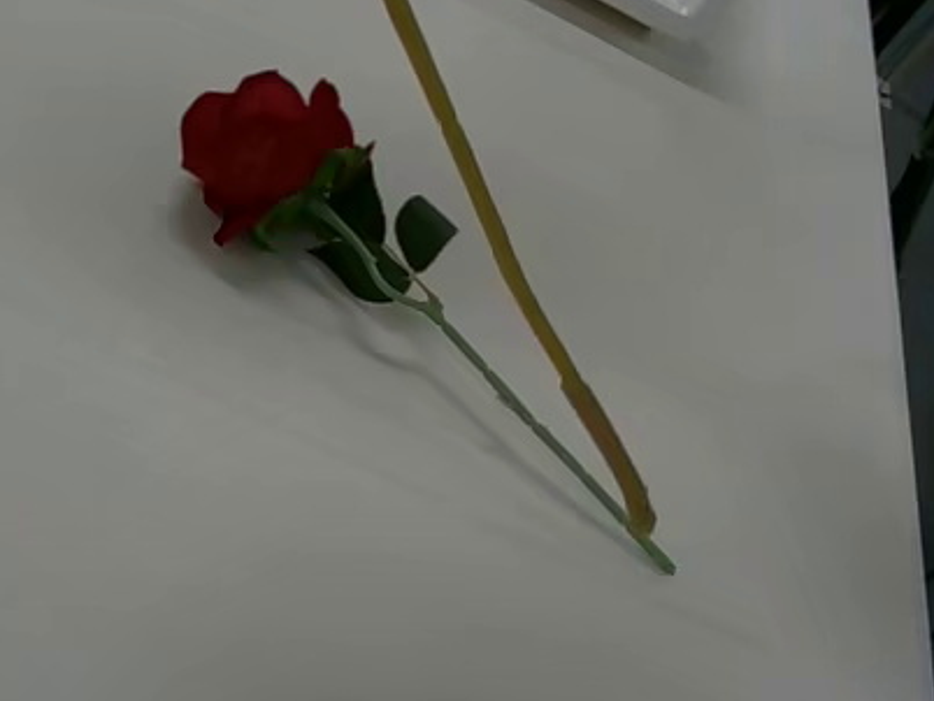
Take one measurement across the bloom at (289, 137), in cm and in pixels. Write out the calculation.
Real size ≈ 7.7 cm
Edge pixels: (195, 177), (345, 114)
Apparent size = sqrt((345 - 195)^2 + (177 - 114)^2) = 163 px
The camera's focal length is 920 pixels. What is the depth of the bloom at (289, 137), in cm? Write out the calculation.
Distance from the camera = focal length * real size / apparent size = 920 * 7.7 / 163 = 43.5 cm
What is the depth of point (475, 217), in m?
0.52
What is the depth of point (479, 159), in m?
0.56
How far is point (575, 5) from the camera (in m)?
0.70
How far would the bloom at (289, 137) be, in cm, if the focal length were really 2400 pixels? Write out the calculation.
Distance from the camera = focal length * real size / apparent size = 2400 * 7.7 / 163 = 113.4 cm
